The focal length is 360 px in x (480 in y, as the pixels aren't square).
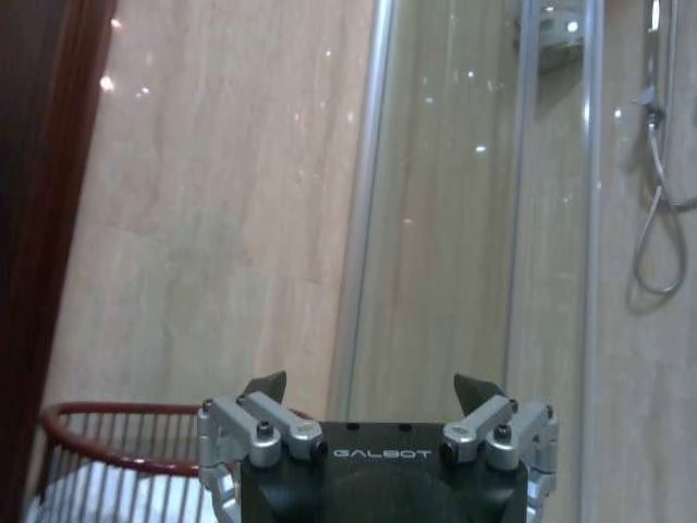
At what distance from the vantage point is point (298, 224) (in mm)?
772

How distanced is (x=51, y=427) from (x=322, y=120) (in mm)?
631

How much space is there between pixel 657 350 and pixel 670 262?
8.12 inches

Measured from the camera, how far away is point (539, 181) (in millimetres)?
558

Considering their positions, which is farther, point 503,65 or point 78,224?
point 503,65

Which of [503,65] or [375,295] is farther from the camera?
[375,295]

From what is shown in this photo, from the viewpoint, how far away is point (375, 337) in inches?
30.34

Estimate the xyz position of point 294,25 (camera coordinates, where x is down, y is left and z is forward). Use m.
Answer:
(-0.396, 0.135, 0.777)

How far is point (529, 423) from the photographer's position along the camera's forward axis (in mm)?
138

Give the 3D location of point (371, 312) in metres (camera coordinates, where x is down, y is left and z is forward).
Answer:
(0.078, -0.036, 0.792)

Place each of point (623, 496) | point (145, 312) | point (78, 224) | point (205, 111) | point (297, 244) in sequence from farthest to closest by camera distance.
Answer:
point (623, 496) > point (297, 244) > point (205, 111) > point (145, 312) > point (78, 224)

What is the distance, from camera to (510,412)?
5.67 inches

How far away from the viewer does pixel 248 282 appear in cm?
69.7

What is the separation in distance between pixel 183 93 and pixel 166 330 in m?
0.32

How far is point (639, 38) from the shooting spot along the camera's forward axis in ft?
4.06

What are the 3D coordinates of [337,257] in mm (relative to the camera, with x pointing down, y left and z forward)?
(-14, 44, 832)

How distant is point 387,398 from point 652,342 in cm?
90.8

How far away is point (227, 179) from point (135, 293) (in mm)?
219

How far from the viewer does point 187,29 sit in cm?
63.8

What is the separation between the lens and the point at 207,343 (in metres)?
0.64

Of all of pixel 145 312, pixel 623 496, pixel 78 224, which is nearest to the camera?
pixel 78 224

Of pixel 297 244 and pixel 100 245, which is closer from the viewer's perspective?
pixel 100 245

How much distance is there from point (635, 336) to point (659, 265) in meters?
0.18
